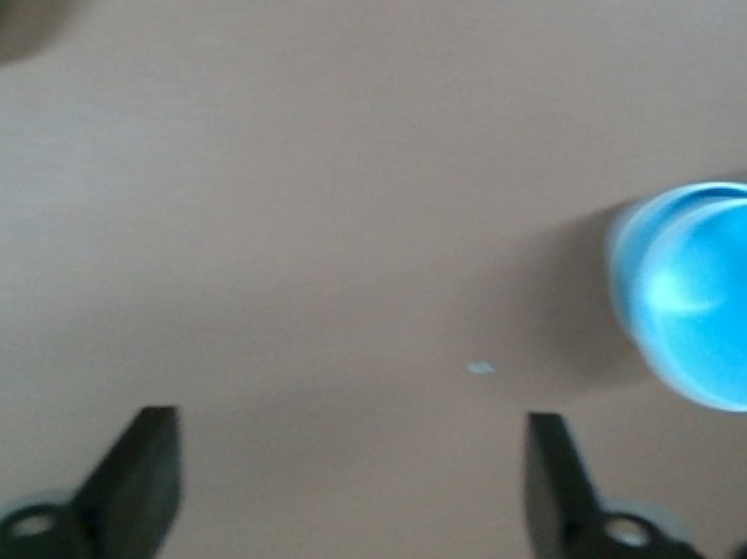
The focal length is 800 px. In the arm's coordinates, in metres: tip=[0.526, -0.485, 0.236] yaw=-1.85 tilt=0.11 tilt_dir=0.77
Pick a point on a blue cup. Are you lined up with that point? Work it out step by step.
Blue cup: pixel (743, 289)
Going straight down, the gripper lands at: (427, 275)
Gap right in the image ≈ 0.145 m
Gap up in the image ≈ 0.000 m
Image right, in the arm's axes = (cos(yaw), sin(yaw)) = (cos(-1.85), sin(-1.85)) = (-0.276, -0.961)
Image up, in the arm's axes = (-sin(yaw), cos(yaw)) = (0.961, -0.276)
Move = gap right * image right + gap up * image up = 0.145 * (-0.276, -0.961) + 0.000 * (0.961, -0.276) = (-0.040, -0.139) m
Goal = tip + move = (0.526, -0.485) + (-0.040, -0.139) = (0.486, -0.624) m
Length of the move = sqrt((-0.040)^2 + (-0.139)^2) = 0.145 m
Lined up (within 0.02 m)? 0.145 >= 0.02, so no
